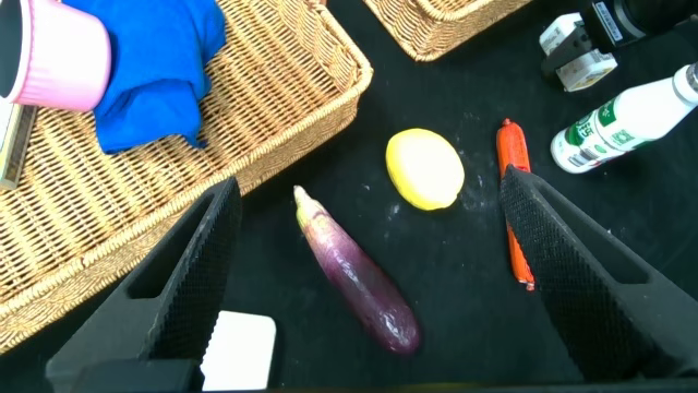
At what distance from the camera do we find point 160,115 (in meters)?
0.29

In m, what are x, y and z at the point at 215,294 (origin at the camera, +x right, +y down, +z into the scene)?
(-0.035, 0.027, 0.097)

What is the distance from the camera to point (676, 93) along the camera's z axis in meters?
0.28

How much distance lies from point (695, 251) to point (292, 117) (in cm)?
46.8

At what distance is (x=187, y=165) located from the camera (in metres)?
0.32

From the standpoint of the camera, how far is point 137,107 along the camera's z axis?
293 mm

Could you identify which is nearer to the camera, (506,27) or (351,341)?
(351,341)

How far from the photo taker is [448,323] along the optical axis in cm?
32.6

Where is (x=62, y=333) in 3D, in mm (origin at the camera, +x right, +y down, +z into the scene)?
(-224, 111, 279)

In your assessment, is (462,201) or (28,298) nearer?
(28,298)

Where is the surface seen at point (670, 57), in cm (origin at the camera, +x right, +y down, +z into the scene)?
(44.5, -18.7, 47.4)

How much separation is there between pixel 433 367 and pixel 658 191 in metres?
0.34

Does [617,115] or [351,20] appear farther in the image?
[351,20]

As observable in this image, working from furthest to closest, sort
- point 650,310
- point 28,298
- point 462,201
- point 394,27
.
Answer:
point 394,27, point 462,201, point 28,298, point 650,310

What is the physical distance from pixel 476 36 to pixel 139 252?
0.44m

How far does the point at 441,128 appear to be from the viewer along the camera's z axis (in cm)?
38.9

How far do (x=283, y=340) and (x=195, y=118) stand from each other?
20.4 cm

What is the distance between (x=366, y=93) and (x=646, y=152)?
34.8 cm

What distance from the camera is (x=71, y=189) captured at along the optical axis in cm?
30.1

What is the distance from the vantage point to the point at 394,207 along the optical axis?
0.35 metres

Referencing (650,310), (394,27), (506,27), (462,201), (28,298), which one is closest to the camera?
(650,310)

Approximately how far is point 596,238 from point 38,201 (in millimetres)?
379

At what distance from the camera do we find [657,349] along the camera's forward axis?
0.199ft
